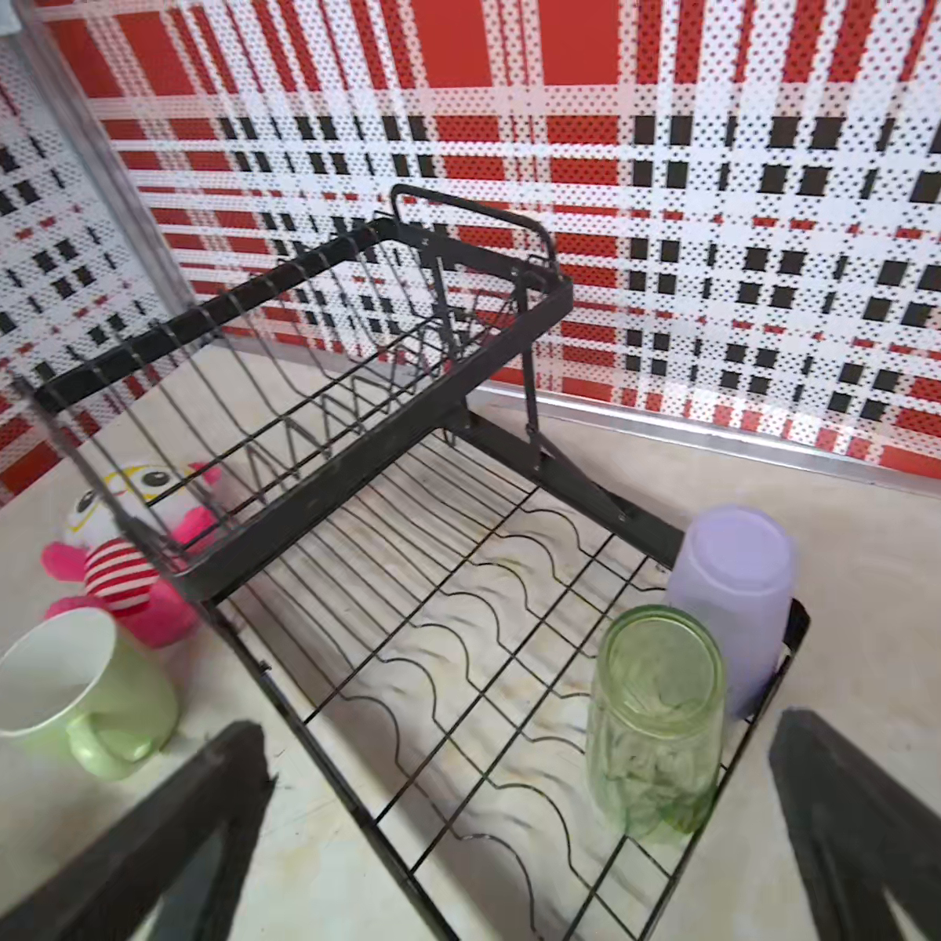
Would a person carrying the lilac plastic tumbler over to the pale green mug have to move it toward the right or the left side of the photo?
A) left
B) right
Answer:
A
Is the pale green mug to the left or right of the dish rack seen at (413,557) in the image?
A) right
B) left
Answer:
B
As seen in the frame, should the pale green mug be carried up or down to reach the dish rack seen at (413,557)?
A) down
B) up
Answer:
B
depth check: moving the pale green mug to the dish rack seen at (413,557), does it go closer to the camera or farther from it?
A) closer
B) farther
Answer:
B
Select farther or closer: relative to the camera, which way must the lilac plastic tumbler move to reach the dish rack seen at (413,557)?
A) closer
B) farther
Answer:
B
